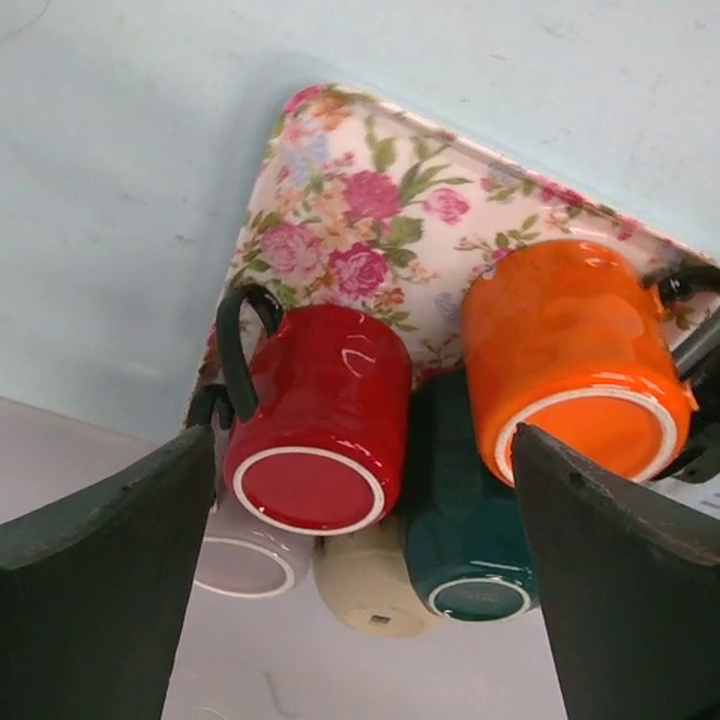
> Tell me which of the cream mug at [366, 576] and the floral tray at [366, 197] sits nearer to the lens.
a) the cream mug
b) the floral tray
b) the floral tray
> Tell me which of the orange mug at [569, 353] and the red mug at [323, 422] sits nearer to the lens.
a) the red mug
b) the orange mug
b) the orange mug
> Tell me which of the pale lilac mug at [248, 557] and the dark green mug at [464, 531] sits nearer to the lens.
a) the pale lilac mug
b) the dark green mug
b) the dark green mug
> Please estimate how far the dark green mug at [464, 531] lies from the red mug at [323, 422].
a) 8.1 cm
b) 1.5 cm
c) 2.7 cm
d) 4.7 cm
a) 8.1 cm
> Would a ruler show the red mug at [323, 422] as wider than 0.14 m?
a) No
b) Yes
a) No
